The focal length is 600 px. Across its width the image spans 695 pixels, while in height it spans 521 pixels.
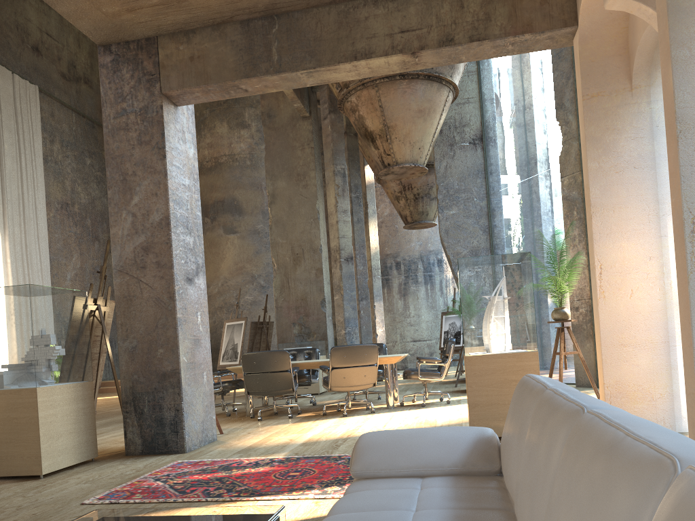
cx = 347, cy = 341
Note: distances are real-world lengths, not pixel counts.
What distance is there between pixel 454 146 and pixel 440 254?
24.1ft

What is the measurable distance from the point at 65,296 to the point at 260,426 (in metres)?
40.5

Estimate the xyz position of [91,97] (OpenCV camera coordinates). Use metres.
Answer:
(-8.32, -7.94, 19.41)

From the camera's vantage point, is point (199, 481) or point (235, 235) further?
point (235, 235)

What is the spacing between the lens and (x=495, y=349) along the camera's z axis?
32.9 m

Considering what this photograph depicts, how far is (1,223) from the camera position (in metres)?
14.9

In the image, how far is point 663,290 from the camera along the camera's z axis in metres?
4.77

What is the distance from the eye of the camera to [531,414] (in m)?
1.77

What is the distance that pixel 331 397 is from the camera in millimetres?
10458

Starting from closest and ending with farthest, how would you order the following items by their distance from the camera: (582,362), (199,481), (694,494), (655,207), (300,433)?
(694,494)
(199,481)
(655,207)
(582,362)
(300,433)

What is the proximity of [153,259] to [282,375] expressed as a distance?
2.54 m

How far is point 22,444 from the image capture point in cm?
473

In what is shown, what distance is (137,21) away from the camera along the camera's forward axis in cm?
523

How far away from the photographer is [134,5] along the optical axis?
5002 mm

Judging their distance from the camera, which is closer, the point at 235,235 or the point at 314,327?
the point at 314,327

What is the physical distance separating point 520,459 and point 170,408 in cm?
438

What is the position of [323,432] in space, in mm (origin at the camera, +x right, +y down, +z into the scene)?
(-250, 946, 6177)

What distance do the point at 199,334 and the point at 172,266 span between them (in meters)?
0.77

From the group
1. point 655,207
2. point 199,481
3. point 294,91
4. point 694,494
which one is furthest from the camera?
point 294,91

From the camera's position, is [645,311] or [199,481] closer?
[199,481]

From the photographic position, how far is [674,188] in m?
3.05

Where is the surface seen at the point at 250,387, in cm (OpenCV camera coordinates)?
(-124, 59, 762)

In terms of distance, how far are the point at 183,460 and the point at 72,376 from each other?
52647mm
